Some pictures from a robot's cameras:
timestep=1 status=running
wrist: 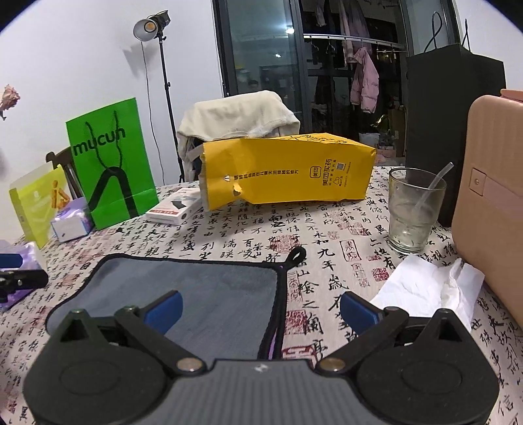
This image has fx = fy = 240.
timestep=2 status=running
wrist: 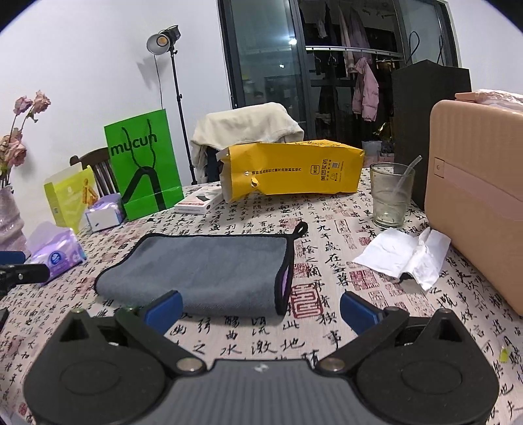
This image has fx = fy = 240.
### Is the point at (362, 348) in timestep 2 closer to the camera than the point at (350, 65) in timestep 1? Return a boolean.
true

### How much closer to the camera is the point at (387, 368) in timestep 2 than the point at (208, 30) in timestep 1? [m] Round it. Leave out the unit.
1.28

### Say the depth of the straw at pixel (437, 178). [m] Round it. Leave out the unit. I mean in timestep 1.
0.27

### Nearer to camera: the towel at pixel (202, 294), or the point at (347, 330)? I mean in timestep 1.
point at (347, 330)

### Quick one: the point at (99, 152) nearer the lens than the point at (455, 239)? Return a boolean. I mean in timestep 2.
false

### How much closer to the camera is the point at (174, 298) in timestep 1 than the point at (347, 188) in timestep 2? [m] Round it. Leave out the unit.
0.42

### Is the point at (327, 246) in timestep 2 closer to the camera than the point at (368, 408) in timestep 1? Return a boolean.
false

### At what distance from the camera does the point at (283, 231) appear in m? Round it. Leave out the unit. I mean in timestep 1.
0.39

